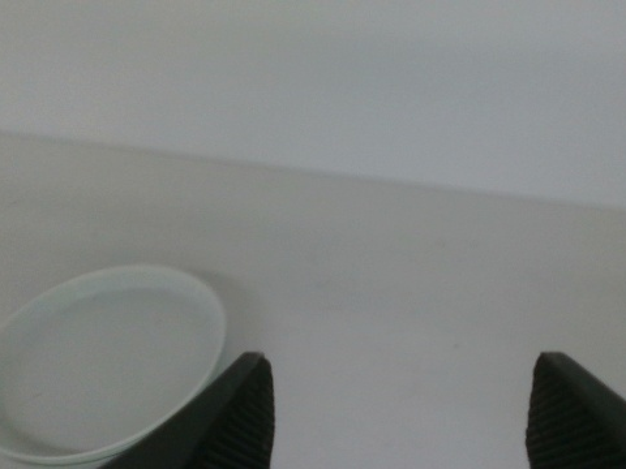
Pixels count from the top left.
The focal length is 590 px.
The horizontal offset in the image from the tool tip to the white bowl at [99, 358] is 0.229 meters left.
To be level with the white bowl, the gripper must still advance 0.317 meters.
